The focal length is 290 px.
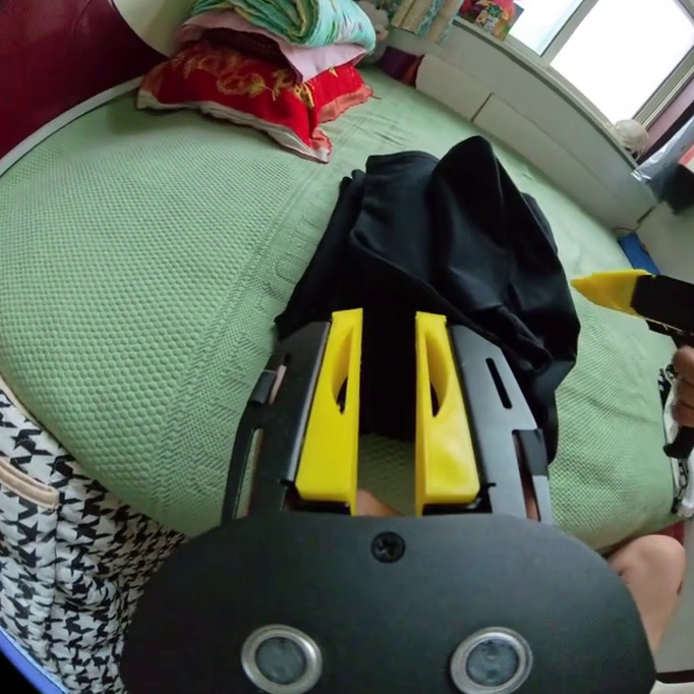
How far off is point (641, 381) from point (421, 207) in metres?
0.760

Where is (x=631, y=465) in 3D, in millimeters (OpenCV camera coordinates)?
(538, 245, 345)

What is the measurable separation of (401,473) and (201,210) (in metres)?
0.374

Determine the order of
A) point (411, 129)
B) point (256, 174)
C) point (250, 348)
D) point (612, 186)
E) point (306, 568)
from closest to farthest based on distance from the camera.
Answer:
point (306, 568) < point (250, 348) < point (256, 174) < point (411, 129) < point (612, 186)

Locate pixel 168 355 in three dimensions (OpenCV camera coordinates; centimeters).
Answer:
(-15.7, 0.9, 22.7)

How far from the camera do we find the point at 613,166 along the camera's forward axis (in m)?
0.983

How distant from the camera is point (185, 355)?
23.3 cm

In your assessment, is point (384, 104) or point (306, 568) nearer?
point (306, 568)

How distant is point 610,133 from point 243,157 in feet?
6.256

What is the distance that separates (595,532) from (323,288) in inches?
21.93

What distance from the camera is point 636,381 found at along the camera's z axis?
0.477 meters

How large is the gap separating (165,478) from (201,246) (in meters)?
0.230

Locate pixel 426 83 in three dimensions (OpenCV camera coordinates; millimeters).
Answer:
(348, -1351, 1045)

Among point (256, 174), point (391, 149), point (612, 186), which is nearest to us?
point (256, 174)

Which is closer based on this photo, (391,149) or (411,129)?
(391,149)

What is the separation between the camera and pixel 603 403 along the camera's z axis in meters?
0.403

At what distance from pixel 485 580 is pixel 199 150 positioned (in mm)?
546

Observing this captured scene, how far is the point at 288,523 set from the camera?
54 mm

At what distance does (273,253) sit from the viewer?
1.044 feet

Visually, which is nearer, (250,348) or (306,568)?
(306,568)

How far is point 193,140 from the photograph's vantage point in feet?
1.206

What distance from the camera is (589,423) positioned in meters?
0.369

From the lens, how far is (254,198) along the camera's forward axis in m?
0.347
